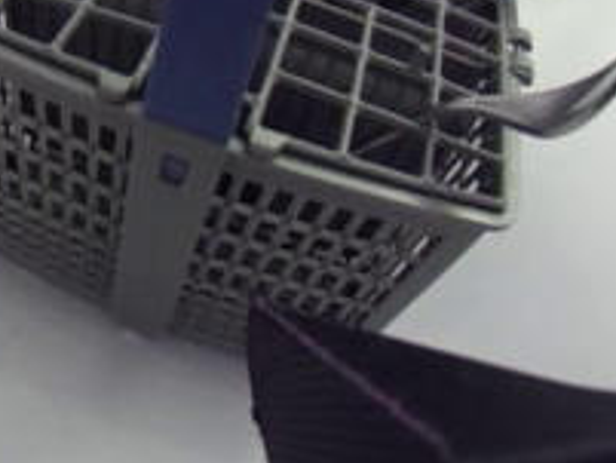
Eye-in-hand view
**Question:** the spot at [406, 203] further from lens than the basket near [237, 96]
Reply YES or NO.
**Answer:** YES

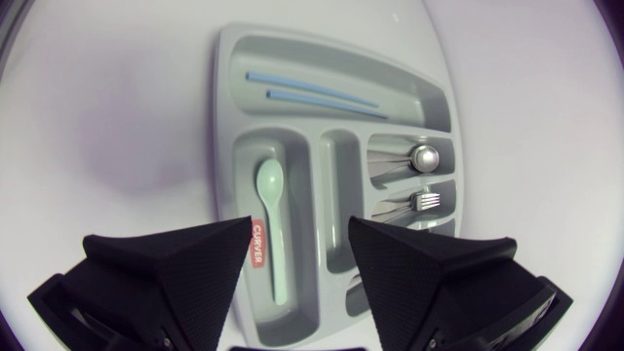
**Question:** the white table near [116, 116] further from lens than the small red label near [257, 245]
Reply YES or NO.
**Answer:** NO

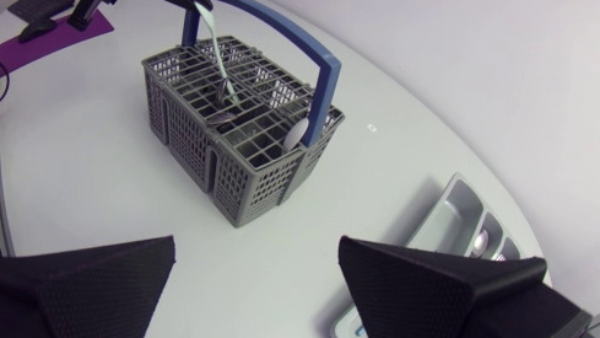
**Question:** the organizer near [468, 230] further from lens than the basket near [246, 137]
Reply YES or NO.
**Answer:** YES

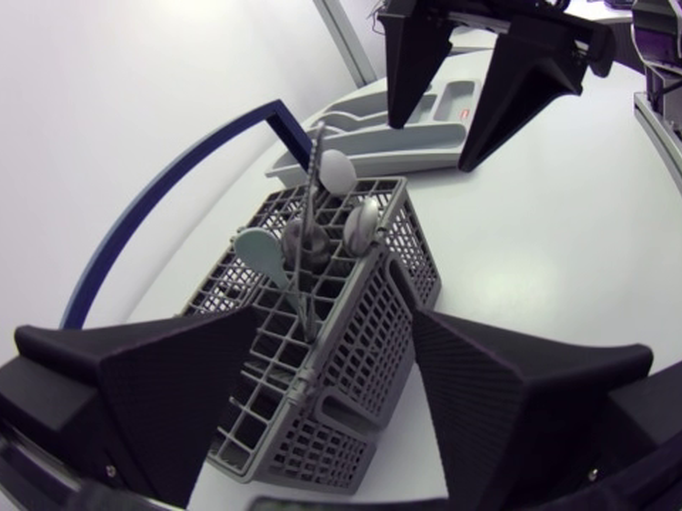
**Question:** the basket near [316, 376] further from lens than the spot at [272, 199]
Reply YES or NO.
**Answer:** NO

